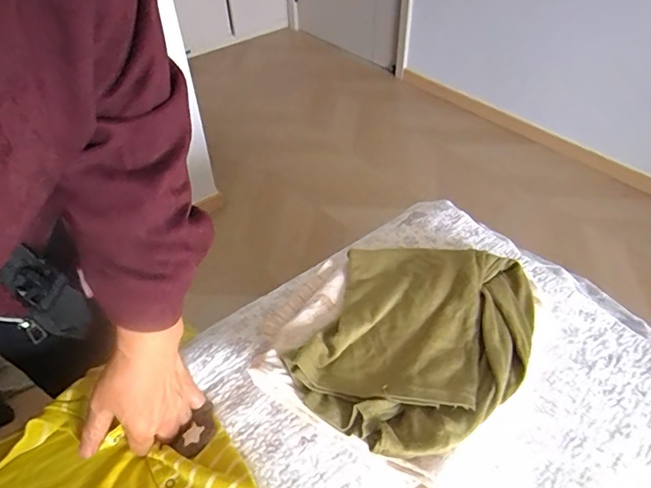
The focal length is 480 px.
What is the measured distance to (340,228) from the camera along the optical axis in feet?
5.398

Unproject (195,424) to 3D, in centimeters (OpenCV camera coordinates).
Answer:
(-13.0, 18.0, 47.4)

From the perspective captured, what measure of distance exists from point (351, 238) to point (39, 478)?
124.7 cm

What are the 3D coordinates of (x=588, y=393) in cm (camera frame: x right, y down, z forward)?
(27.2, 15.4, 49.6)

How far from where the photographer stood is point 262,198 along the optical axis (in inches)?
68.68

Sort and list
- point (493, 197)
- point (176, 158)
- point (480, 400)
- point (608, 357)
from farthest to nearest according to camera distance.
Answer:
point (493, 197)
point (608, 357)
point (480, 400)
point (176, 158)

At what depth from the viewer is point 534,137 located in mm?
1957

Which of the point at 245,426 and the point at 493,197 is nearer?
the point at 245,426

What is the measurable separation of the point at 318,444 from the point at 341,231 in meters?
1.204

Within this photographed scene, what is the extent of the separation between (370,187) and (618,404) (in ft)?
4.654

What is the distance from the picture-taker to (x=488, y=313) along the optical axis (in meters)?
0.504

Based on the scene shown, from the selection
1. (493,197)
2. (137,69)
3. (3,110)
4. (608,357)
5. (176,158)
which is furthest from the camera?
(493,197)

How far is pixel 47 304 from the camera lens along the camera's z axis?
410 millimetres

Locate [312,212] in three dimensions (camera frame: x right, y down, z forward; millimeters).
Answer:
(-48, -113, 1697)

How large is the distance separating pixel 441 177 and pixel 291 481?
5.180 ft

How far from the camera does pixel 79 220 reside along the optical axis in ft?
1.167

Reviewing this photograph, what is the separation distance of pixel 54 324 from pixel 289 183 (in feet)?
4.544

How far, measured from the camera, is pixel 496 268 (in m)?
0.573

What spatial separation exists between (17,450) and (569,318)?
610mm

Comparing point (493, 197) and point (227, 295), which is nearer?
point (227, 295)

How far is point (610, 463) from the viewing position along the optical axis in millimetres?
445

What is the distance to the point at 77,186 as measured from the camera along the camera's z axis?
0.345m

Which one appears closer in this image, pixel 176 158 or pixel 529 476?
pixel 176 158
